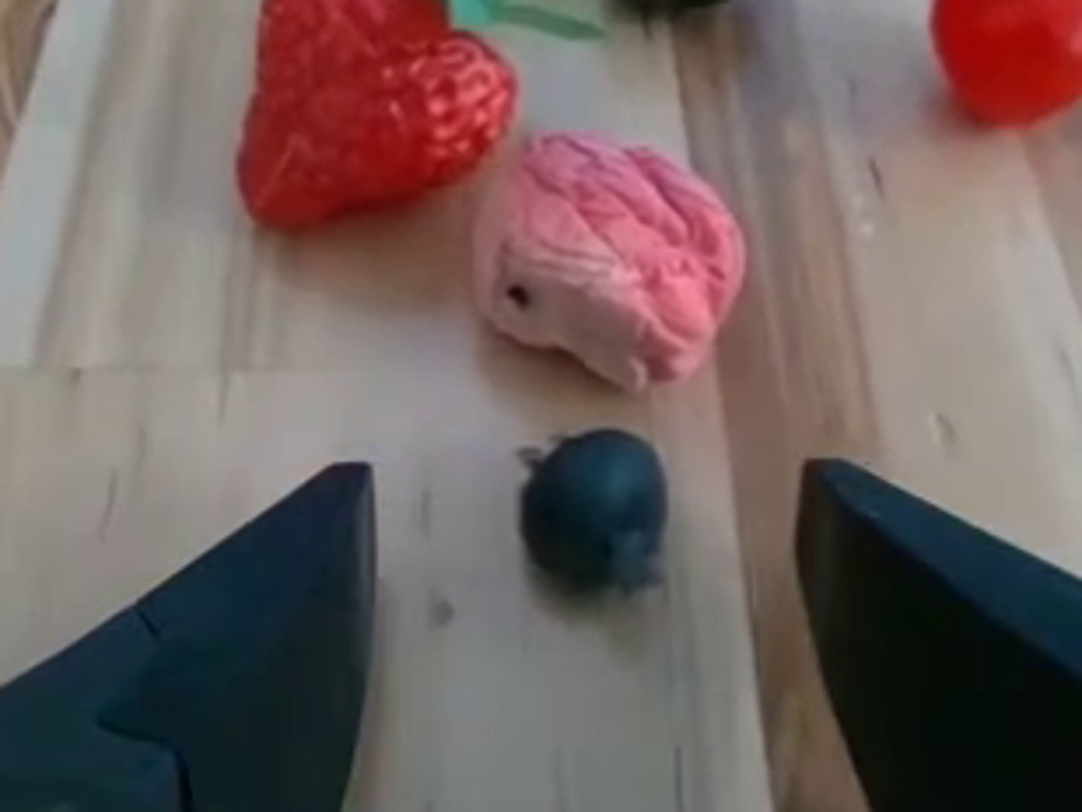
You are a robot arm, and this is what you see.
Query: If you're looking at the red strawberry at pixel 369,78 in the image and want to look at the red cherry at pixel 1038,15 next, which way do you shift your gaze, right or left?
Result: Right
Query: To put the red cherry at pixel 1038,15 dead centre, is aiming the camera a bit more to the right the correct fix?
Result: Yes
